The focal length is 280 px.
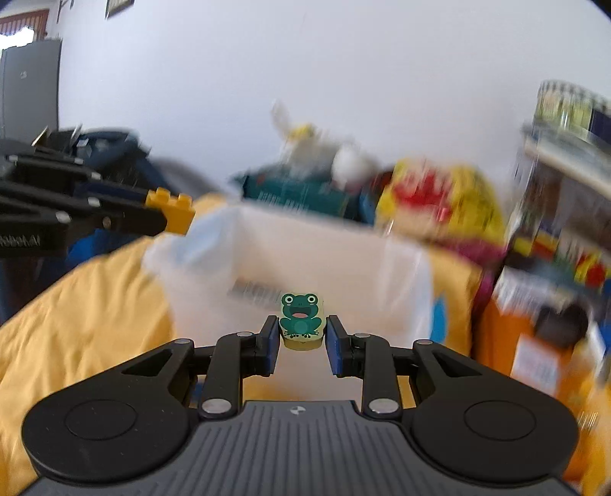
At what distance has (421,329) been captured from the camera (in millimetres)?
197

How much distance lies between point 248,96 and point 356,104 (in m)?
0.335

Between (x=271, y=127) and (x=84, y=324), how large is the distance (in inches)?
27.49

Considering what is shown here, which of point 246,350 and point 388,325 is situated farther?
point 388,325

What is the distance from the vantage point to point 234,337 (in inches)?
3.91

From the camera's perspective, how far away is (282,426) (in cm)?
4.8

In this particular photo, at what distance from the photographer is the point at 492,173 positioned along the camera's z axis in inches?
21.50

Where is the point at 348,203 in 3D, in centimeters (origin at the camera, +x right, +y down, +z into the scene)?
(9.6, -11.3, 58.3)

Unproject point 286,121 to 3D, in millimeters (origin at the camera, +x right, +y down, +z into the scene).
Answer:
(-33, -279, 539)

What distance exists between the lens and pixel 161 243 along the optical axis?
0.882 feet

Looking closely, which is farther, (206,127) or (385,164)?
(206,127)

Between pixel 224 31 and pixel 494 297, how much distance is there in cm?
97.5

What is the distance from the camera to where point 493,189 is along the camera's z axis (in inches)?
20.69

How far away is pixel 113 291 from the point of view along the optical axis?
0.361 m

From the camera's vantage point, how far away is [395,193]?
1.541ft

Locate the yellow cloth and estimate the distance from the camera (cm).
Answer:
[88,305], 32.8 cm

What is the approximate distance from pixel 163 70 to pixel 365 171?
0.859 metres

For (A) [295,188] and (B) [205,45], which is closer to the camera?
(A) [295,188]
